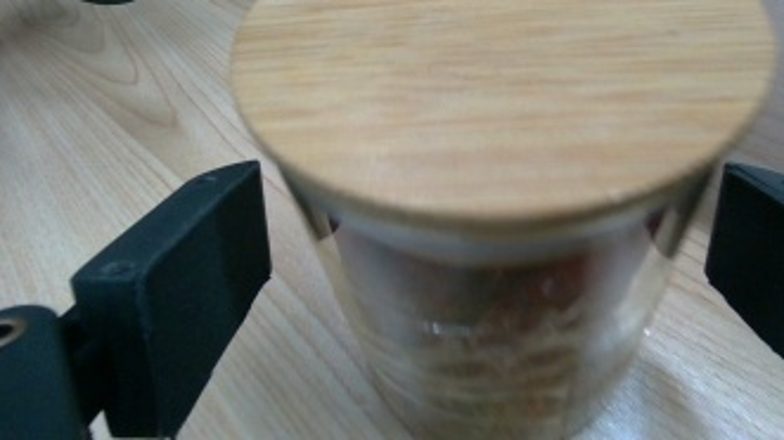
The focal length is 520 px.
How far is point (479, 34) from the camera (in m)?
0.06
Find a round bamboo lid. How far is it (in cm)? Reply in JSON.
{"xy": [503, 62], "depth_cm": 6.0}
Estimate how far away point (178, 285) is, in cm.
6.7
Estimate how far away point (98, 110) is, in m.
0.20
